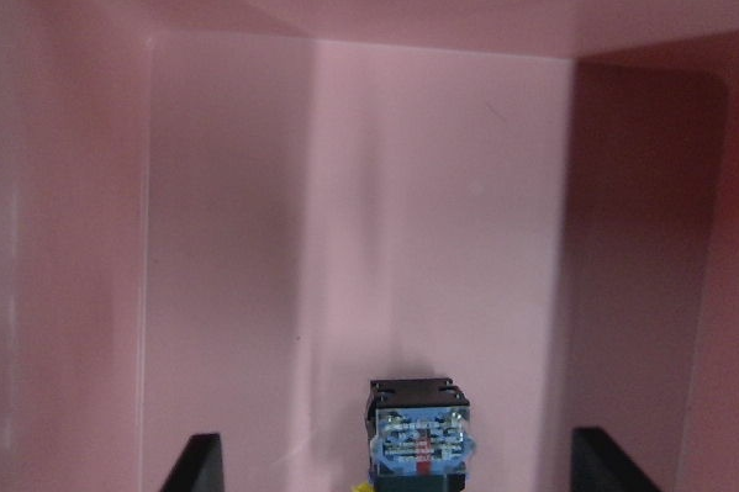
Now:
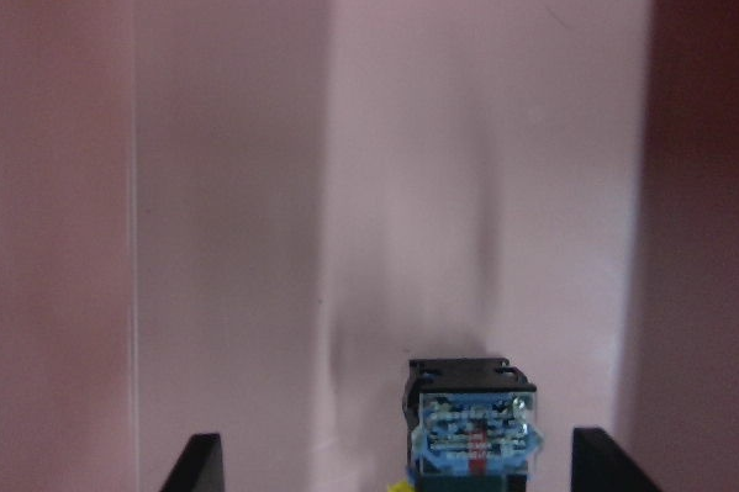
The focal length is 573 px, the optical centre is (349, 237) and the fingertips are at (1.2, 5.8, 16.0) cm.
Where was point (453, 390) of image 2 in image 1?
[404, 405]
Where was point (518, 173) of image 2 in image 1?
[462, 233]
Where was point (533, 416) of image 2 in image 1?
[468, 425]
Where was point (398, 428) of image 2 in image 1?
[361, 438]
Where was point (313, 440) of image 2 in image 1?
[291, 449]
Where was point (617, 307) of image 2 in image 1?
[541, 336]
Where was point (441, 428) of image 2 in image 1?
[393, 437]
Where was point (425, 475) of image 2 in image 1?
[381, 476]
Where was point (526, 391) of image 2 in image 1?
[463, 405]
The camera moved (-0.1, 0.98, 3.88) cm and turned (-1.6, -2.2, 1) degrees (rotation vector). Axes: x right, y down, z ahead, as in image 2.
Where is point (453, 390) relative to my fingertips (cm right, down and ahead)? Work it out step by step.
In image 1: (404, 405)
Lens distortion: small
With the camera's turn undone = (404, 405) rotated by (1.6, 2.2, -1) degrees = (429, 387)
Shift in x = 429 − 453 = -24 px
Pixels from centre = 429 − 349 = 80 px
Depth = (focal length × move right − pixels from centre × move ahead) / shift = (573 × (-0.1) − 80 × 3.88) / (-24) = (-57.3 − 310.4) / (-24) = -367.7 / (-24) = 15.3 cm
Right of the camera = (x − centre x) × depth / focal length = (453 − 349) × 15.3 / 573 = 2.8 cm
Down from the camera = (y − centre y) × depth / focal length = (390 − 237) × 15.3 / 573 = 4.1 cm
From the fingertips = (right, down, depth) − fingertips = (2.8, 4.1, 15.3) − (1.2, 5.8, 16.0) = (1.6, -1.7, -0.7) cm
If I closed now, would that point be between the fingertips? maybe
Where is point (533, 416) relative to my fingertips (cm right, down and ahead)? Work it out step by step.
In image 1: (468, 425)
Lens distortion: small
With the camera's turn undone = (468, 425) rotated by (1.6, 2.2, -1) degrees = (493, 407)
Shift in x = 493 − 533 = -40 px
Pixels from centre = 493 − 349 = 144 px
Depth = (focal length × move right − pixels from centre × move ahead) / shift = (573 × (-0.1) − 144 × 3.88) / (-40) = (-57.3 − 558.72) / (-40) = -616.02 / (-40) = 15.4 cm
Right of the camera = (x − centre x) × depth / focal length = (533 − 349) × 15.4 / 573 = 4.9 cm
Down from the camera = (y − centre y) × depth / focal length = (416 − 237) × 15.4 / 573 = 4.8 cm
From the fingertips = (right, down, depth) − fingertips = (4.9, 4.8, 15.4) − (1.2, 5.8, 16.0) = (3.7, -1.0, -0.6) cm
If I closed now, would that point be between the fingertips? maybe
